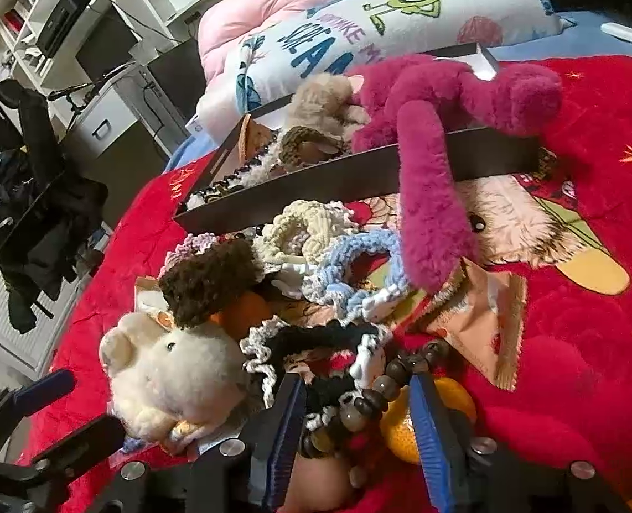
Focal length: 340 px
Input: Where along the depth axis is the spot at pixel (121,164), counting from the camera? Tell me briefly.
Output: The spot at pixel (121,164) sits about 1232 millimetres away.
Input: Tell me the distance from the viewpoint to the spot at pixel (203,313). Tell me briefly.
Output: The spot at pixel (203,313) sits about 154 millimetres away.
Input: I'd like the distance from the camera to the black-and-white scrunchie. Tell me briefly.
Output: It's about 172 millimetres away.
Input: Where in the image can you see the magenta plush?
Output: (430,153)
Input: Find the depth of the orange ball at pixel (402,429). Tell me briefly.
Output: The depth is 115 millimetres.
